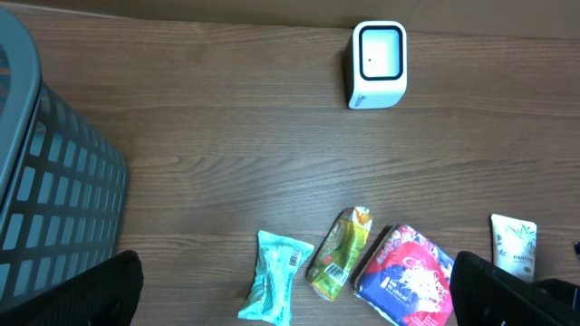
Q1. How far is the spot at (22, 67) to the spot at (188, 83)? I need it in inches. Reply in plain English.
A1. A straight line from the spot at (22, 67) to the spot at (188, 83) would be 12.4 inches long.

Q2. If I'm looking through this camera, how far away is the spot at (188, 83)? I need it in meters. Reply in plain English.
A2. The estimated depth of the spot at (188, 83) from the camera is 0.508 meters.

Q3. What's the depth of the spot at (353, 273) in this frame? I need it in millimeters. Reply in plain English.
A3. In camera coordinates, the spot at (353, 273) has a depth of 462 millimeters.

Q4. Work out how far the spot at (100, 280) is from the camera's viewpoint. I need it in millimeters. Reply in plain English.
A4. The z-distance from the camera to the spot at (100, 280) is 73 millimeters.

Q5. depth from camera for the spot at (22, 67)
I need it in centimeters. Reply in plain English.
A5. The distance between the lens and the spot at (22, 67) is 20.0 centimeters.

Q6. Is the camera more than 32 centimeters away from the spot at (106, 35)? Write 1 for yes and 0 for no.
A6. 1

